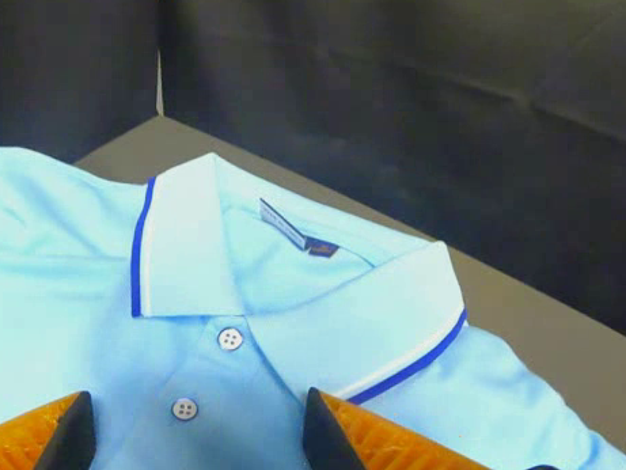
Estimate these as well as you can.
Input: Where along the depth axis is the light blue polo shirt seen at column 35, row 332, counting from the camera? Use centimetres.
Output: About 14.9 centimetres.
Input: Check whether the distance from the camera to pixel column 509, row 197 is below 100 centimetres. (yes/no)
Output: Yes.
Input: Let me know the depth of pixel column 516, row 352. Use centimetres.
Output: About 19.6 centimetres.
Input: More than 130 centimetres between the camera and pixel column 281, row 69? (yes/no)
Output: No.
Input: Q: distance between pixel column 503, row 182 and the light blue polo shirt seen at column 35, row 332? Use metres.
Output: About 0.711 metres.
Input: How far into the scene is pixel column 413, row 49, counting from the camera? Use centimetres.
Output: About 60.6 centimetres.
